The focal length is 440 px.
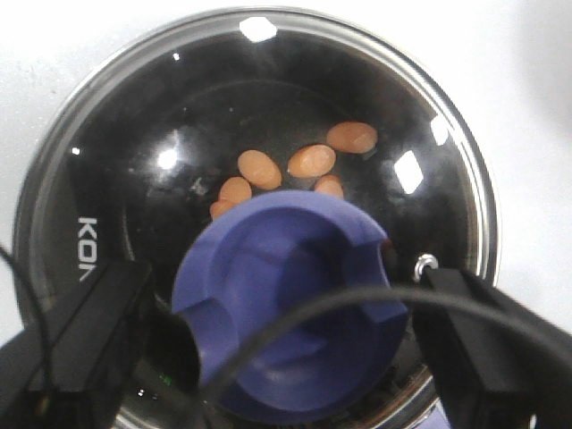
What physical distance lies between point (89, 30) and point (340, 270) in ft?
0.61

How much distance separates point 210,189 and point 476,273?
0.435 ft

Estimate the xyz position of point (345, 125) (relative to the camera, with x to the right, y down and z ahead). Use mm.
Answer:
(30, -36, 225)

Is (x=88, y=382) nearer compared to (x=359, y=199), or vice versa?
(x=88, y=382)

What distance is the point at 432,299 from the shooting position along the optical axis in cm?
9.2

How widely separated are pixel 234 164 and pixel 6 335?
0.15 metres

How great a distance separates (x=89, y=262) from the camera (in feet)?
0.62

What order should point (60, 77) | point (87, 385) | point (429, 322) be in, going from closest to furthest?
1. point (87, 385)
2. point (429, 322)
3. point (60, 77)

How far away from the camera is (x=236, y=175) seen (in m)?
0.23

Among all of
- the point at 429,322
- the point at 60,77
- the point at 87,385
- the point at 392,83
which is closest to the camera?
the point at 87,385

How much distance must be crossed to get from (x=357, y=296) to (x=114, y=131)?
0.14 m

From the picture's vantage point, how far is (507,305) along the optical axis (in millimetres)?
96

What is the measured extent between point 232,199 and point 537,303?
0.662ft

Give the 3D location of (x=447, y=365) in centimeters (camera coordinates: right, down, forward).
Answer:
(3.3, 3.5, 9.1)

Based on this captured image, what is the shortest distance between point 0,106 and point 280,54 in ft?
0.47

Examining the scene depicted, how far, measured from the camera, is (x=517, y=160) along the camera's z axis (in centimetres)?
26.3

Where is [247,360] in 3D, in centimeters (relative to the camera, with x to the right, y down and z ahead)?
(-0.7, 3.0, 8.1)

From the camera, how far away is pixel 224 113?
0.22 meters

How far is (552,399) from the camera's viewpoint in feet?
0.24

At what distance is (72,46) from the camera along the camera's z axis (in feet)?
0.72

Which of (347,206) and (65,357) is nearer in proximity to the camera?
(65,357)

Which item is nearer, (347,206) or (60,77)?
(347,206)

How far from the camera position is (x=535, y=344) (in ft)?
0.26
